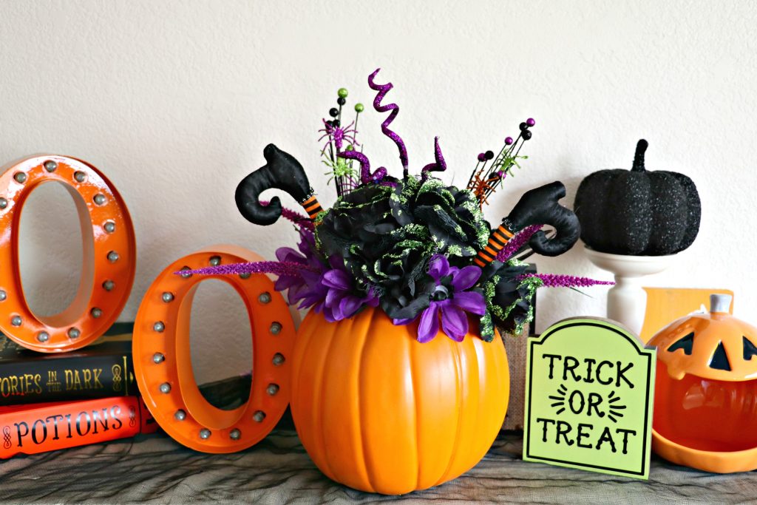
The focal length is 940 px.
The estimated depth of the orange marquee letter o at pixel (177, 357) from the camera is 44.2 inches.
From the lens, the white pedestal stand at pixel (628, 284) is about 45.5 inches away.
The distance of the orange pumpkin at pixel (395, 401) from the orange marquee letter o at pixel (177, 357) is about 12.4 inches.
